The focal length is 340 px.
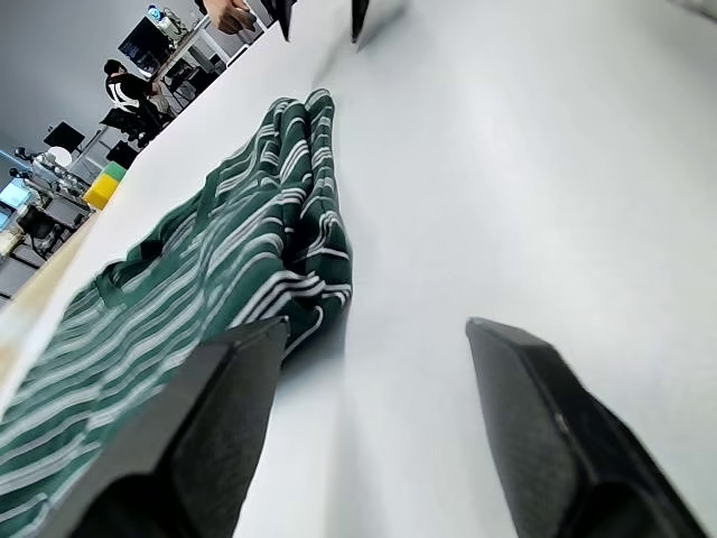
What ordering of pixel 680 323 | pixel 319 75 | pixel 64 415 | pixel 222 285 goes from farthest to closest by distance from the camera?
pixel 319 75, pixel 64 415, pixel 222 285, pixel 680 323

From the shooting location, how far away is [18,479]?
228mm

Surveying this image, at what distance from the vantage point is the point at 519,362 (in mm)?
67

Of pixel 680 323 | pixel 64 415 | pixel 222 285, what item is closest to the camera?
pixel 680 323

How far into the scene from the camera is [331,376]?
145mm

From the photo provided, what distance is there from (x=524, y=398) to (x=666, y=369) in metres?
0.054

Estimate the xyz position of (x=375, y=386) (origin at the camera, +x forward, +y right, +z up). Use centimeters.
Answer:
(13.0, 0.4, -3.7)

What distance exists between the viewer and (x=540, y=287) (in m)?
0.116

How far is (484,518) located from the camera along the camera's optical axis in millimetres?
91

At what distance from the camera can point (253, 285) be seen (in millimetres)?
151

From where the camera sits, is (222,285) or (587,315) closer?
(587,315)

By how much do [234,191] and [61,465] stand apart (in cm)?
23.3

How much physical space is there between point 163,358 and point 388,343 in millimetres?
162

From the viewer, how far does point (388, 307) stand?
0.481 feet

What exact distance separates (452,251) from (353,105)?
0.630ft

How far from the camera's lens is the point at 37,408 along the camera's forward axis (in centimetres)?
28.0

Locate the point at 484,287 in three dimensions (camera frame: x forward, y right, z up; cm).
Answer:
(12.7, 4.5, 0.1)

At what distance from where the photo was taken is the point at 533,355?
0.223 feet

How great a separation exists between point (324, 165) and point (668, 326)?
20.4 cm

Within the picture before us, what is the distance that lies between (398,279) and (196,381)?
101mm

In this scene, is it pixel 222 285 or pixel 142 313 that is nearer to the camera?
pixel 222 285

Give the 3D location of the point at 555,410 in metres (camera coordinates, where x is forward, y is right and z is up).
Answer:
(0.058, 0.032, -0.020)

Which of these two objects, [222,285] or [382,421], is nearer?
[382,421]
